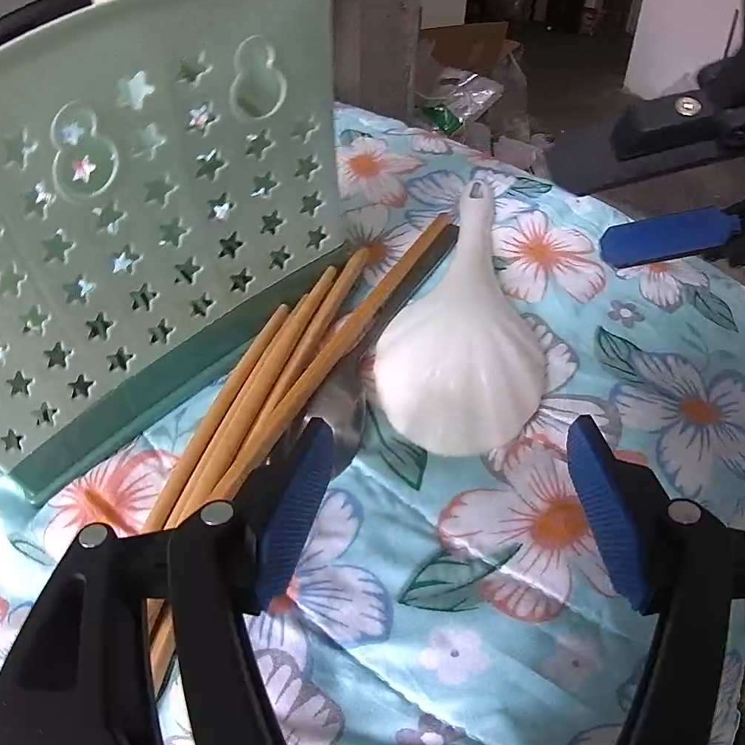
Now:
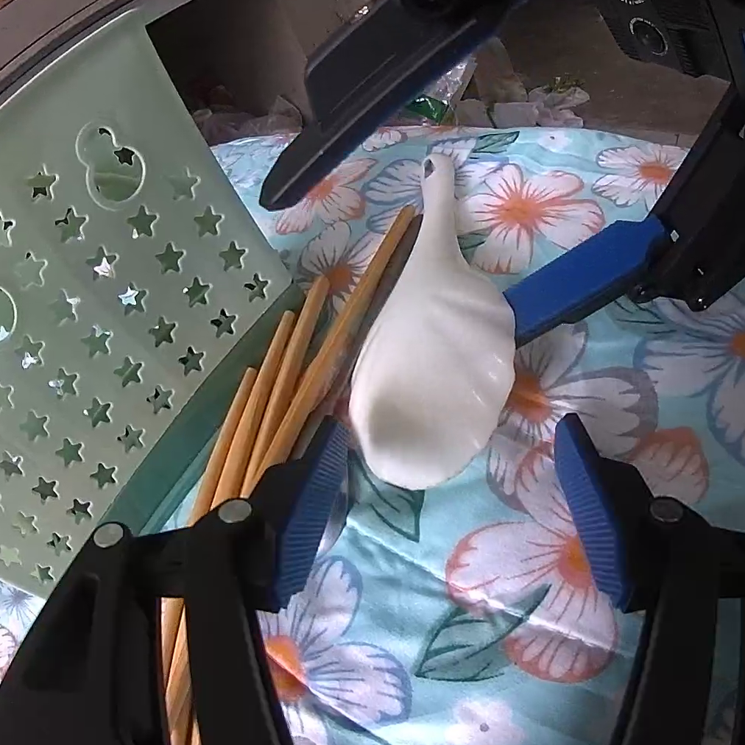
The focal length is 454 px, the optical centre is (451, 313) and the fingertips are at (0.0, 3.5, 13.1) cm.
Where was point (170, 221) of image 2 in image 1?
[279, 152]
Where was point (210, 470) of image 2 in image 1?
[233, 383]
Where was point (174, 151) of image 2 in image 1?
[309, 94]
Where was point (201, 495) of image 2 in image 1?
[220, 403]
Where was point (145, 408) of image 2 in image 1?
[184, 309]
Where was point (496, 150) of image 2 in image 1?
[530, 194]
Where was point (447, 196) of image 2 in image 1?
[485, 220]
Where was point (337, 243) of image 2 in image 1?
[376, 222]
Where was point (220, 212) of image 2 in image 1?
[319, 162]
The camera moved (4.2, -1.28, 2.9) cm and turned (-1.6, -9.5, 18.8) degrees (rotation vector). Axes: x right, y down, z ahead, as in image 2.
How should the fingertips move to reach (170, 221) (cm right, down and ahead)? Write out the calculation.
Same point in image 1: (279, 152)
Lens distortion: too large to triangulate
Depth ~ 13.4 cm
Right of the camera ~ -9.8 cm
Down from the camera ~ -3.2 cm
From the fingertips = (right, down, depth) - fingertips = (-9.8, -3.2, 13.4) - (0.0, 3.5, 13.1) = (-9.8, -6.7, 0.3) cm
Between the fingers? no
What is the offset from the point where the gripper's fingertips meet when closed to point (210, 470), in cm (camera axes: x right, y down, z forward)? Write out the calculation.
Same point in image 1: (233, 383)
Lens distortion: too large to triangulate
Depth ~ 13.9 cm
Right of the camera ~ -8.6 cm
Down from the camera ~ 5.6 cm
From the fingertips = (right, down, depth) - fingertips = (-8.6, 5.6, 13.9) - (0.0, 3.5, 13.1) = (-8.6, 2.1, 0.8) cm
Between the fingers? no
